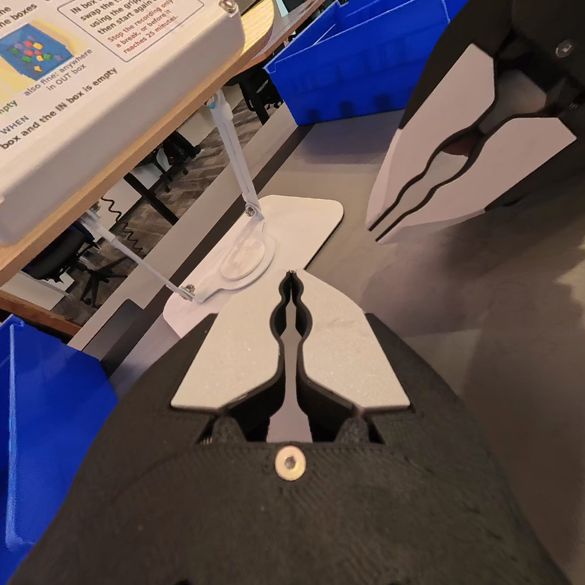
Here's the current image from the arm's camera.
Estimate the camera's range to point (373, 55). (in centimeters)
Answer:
29.7cm
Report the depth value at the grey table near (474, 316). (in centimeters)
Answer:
15.6cm
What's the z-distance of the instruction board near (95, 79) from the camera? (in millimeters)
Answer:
157mm
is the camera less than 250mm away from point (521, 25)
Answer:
Yes
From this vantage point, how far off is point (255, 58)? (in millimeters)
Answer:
1720mm
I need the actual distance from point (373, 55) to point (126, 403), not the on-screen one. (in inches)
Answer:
16.4in
